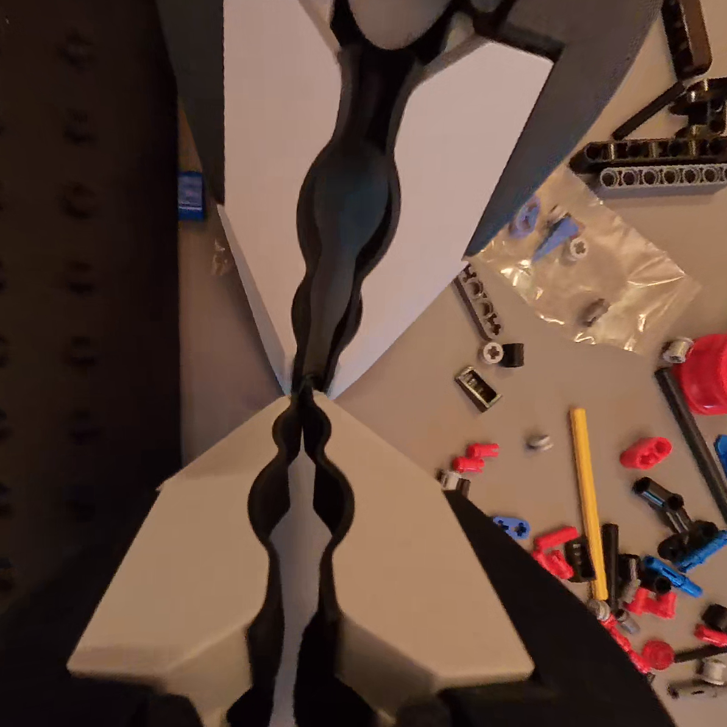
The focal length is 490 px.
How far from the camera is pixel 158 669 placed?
55 millimetres

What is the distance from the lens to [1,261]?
13.5 cm

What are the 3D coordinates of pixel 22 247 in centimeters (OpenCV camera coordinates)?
(-9.9, -3.2, 13.7)

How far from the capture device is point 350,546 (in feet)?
0.258

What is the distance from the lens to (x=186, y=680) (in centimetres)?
5.5

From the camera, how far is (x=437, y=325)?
0.186 metres

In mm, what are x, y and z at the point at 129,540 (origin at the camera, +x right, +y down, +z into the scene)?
(-40, 30, 75)

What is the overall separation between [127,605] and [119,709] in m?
0.016

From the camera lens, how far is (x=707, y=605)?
19.8 cm

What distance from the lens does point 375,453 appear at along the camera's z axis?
10.4 centimetres

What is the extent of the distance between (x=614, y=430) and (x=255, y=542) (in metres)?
0.164

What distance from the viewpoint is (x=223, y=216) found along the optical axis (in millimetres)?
126

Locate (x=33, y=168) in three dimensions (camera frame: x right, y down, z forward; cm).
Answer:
(-9.5, -5.4, 14.1)

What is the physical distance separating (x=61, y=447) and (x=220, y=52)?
0.106m

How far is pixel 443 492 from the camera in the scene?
95 mm
